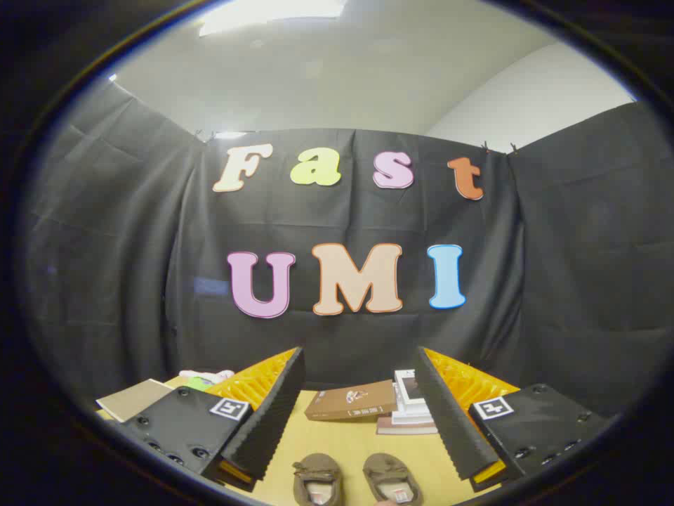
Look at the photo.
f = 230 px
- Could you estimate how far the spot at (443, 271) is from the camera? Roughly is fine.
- 892 millimeters
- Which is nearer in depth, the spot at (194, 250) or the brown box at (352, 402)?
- the brown box at (352, 402)
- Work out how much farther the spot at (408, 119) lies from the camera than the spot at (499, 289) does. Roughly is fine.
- 1306 millimeters
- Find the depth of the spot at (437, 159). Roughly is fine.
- 1034 millimeters
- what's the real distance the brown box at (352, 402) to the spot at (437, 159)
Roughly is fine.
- 1261 millimeters
